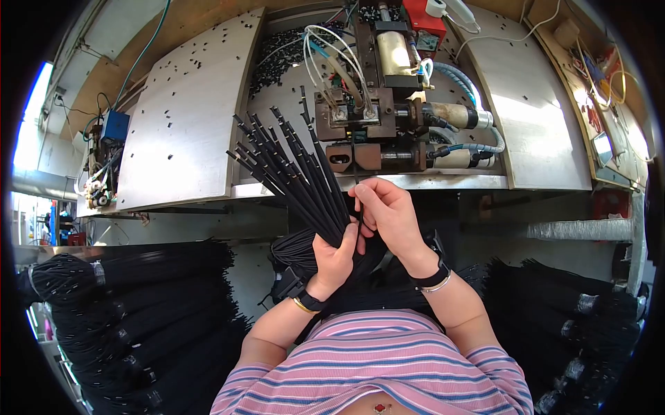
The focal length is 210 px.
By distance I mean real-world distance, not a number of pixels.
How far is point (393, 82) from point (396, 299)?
434 mm

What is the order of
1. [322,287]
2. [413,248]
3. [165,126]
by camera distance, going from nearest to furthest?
[413,248] → [322,287] → [165,126]

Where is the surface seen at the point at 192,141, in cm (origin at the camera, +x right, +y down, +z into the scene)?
(-31.2, -15.2, 35.8)

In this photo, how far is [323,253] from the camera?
30.5 cm

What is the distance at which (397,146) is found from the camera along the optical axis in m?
0.317

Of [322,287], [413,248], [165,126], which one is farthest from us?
[165,126]

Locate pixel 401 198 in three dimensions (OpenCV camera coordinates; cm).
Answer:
(8.3, -1.7, 26.9)

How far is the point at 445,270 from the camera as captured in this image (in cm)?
27.8

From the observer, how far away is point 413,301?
43.0cm

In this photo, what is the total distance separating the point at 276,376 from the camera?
0.196 m

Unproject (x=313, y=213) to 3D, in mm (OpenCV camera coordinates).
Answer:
(-29, 2, 251)

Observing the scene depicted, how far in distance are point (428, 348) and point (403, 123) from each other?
31.7cm

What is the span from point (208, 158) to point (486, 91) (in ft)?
1.884

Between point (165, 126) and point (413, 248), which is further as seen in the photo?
point (165, 126)

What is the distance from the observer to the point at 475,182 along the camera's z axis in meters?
0.305

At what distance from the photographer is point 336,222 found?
0.906ft

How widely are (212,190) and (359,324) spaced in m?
0.360

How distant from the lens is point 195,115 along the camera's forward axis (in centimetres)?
36.4

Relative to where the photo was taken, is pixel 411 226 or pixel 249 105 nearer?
pixel 411 226

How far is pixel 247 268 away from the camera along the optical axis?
106.3 cm

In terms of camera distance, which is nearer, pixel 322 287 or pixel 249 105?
pixel 322 287

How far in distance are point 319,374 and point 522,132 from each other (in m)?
0.532

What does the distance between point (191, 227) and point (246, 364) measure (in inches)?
52.03
